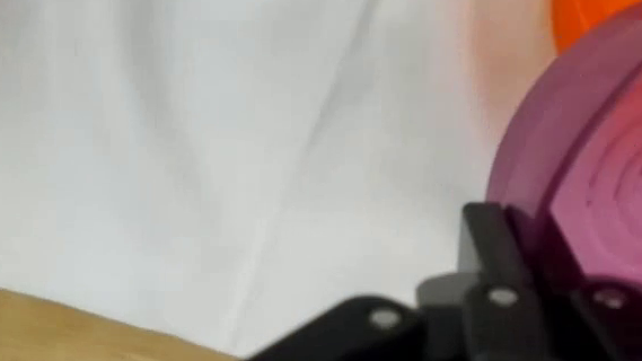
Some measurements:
Query: For my depth test, please say which of the spot at pixel x=335, y=336 and the spot at pixel x=93, y=170 is the farther object.
Result: The spot at pixel x=93, y=170
Query: For my depth test, please say which of the spot at pixel x=156, y=26 and the spot at pixel x=547, y=173 is the farther object.
Result: The spot at pixel x=156, y=26
Query: Has the spot at pixel x=41, y=173 got more than 0.19 m of space between it and the camera? (Y/N)
Result: Y
Query: What's the depth of the spot at pixel x=84, y=137 in this frame?
Result: 0.309 m
Query: What's the camera depth reading for the spot at pixel x=106, y=85?
Result: 0.300 m
Query: Distance between the spot at pixel x=93, y=170 and the spot at pixel x=547, y=173 please
Result: 0.205 m
Query: What is the true 3D distance from the spot at pixel x=84, y=137 to the spot at pixel x=41, y=173?
Result: 0.023 m
